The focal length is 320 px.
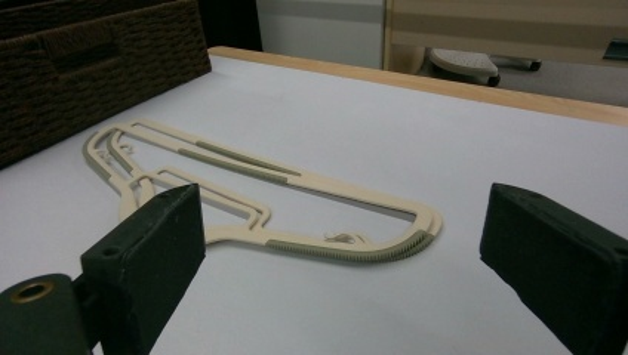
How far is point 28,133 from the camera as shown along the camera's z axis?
380mm

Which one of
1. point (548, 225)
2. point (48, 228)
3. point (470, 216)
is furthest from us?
point (48, 228)

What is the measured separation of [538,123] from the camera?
13.94 inches

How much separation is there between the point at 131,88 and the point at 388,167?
388 millimetres

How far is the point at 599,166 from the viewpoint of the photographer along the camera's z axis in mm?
292

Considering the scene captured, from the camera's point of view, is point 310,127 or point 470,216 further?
point 310,127

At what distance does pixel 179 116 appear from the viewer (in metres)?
0.445

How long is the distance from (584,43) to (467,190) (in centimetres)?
124.4

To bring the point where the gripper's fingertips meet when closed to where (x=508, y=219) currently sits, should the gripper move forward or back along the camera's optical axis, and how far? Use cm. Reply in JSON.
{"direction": "back", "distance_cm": 2.9}

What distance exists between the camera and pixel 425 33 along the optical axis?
4.532 ft

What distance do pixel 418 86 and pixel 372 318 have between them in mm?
389

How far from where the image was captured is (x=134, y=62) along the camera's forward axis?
0.455 metres

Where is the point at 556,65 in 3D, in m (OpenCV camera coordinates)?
(1.399, -0.648, 1.831)

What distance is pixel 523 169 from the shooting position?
0.983ft

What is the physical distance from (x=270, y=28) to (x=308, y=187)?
1677 millimetres

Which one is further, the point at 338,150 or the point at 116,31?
the point at 116,31

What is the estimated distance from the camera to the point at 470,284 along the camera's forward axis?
21.5 centimetres

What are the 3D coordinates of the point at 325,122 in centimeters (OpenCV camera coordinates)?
(1.5, -7.0, 39.8)

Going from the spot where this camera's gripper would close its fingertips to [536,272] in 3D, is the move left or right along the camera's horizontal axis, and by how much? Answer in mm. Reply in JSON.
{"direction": "right", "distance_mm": 43}

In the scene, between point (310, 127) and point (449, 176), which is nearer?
point (449, 176)

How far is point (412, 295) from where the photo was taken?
0.213 metres

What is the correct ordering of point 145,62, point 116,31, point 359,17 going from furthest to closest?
1. point 359,17
2. point 145,62
3. point 116,31

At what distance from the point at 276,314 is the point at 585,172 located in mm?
298

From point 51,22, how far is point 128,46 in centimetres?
25.6

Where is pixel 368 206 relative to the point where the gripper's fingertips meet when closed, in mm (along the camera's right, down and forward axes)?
(39, 16, 169)

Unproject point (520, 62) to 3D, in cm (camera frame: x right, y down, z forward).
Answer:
(119.0, -66.3, 182.5)

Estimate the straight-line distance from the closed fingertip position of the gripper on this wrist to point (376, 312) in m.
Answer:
0.126
